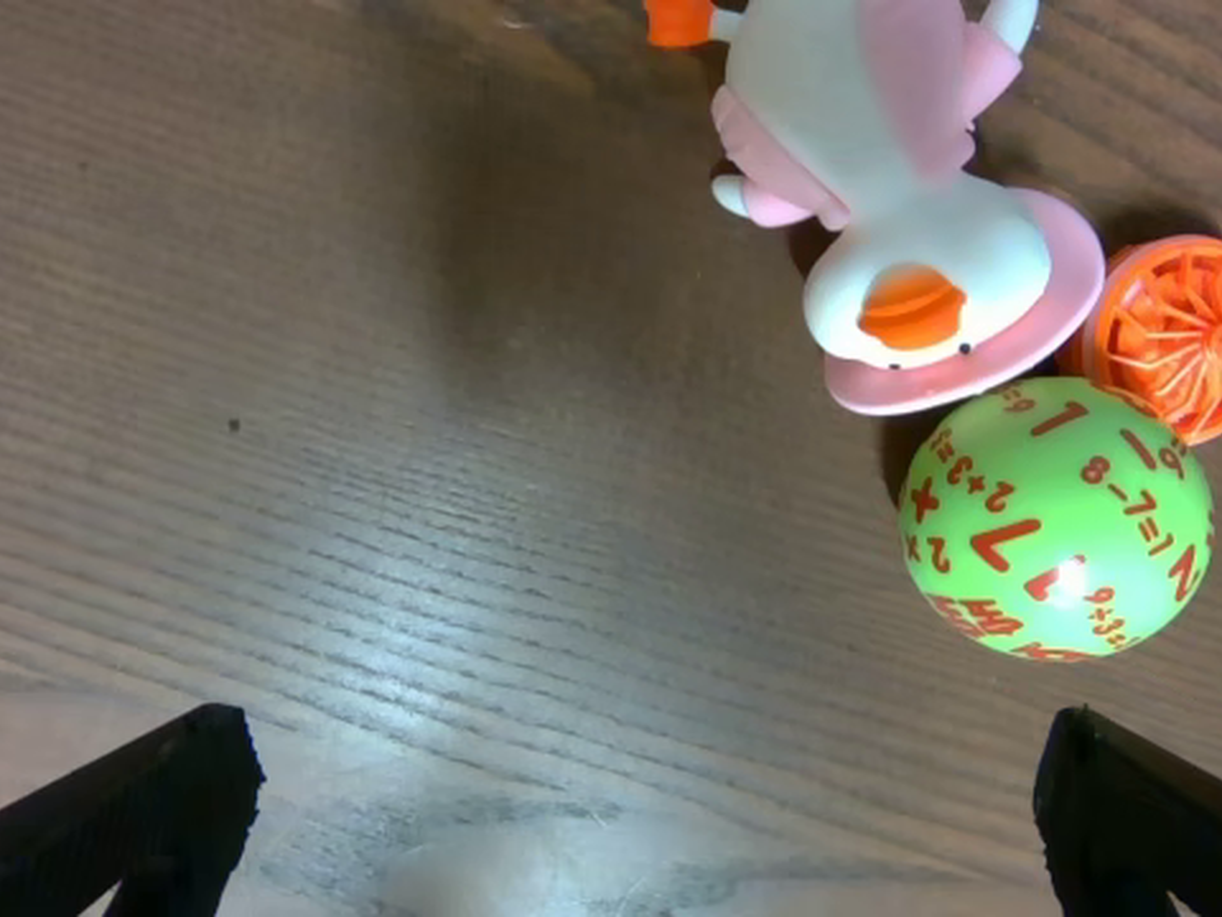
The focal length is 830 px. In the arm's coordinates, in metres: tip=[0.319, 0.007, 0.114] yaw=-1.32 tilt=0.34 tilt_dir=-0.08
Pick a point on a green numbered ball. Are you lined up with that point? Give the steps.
Green numbered ball: pixel (1052, 500)
Spot straight below the gripper: (573, 524)
Gap right in the image: about 0.093 m
Gap up in the image: about 0.016 m
Image right, in the arm's axes = (cos(yaw), sin(yaw)) = (cos(-1.32), sin(-1.32)) = (0.248, -0.969)
Image up, in the arm's axes = (-sin(yaw), cos(yaw)) = (0.969, 0.248)
Move = gap right * image right + gap up * image up = 0.093 * (0.248, -0.969) + 0.016 * (0.969, 0.248) = (0.039, -0.086) m
Goal = tip + move = (0.319, 0.007) + (0.039, -0.086) = (0.358, -0.079) m
Distance to move = sqrt(0.039^2 + (-0.086)^2) = 0.094 m
Lined up (within 0.02 m)? 0.094 >= 0.02, so no
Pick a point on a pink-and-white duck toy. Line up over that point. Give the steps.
Pink-and-white duck toy: pixel (958, 276)
Spot straight below the gripper: (573, 524)
Gap right in the image: about 0.075 m
Gap up in the image: about 0.061 m
Image right, in the arm's axes = (cos(yaw), sin(yaw)) = (cos(-1.32), sin(-1.32)) = (0.248, -0.969)
Image up, in the arm's axes = (-sin(yaw), cos(yaw)) = (0.969, 0.248)
Move = gap right * image right + gap up * image up = 0.075 * (0.248, -0.969) + 0.061 * (0.969, 0.248) = (0.078, -0.058) m
Goal = tip + move = (0.319, 0.007) + (0.078, -0.058) = (0.397, -0.051) m
Distance to move = sqrt(0.078^2 + (-0.058)^2) = 0.097 m
Lined up before the move (within 0.02 m)? 0.097 >= 0.02, so no
